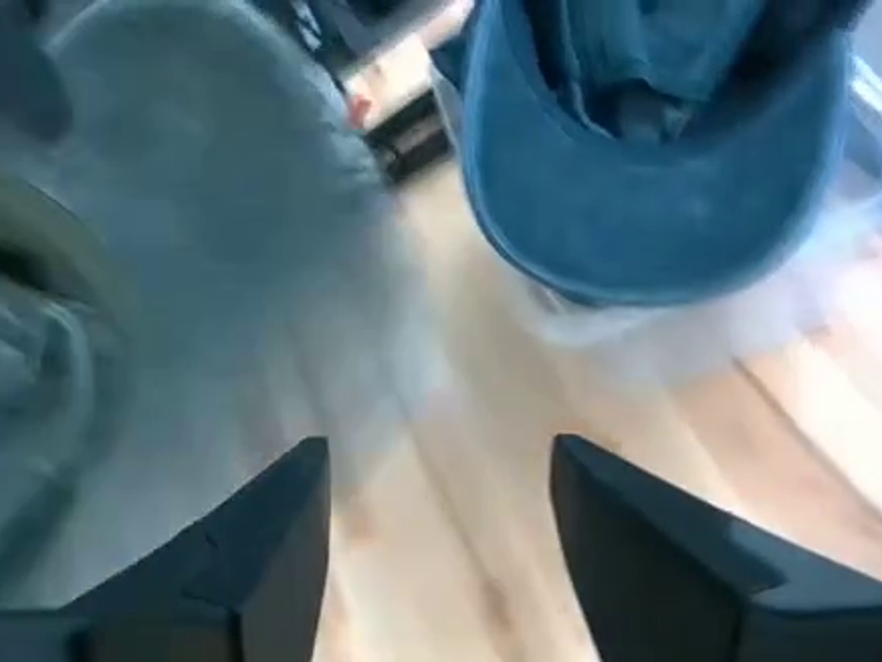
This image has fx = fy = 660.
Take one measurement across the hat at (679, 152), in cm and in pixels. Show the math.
Actual size ≈ 15.9 cm
Edge pixels: (461, 152), (840, 152)
Size in pixels = 840 − 461 = 379 px
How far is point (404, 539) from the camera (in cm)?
47.0
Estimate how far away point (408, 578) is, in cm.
45.7
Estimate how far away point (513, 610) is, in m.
0.417
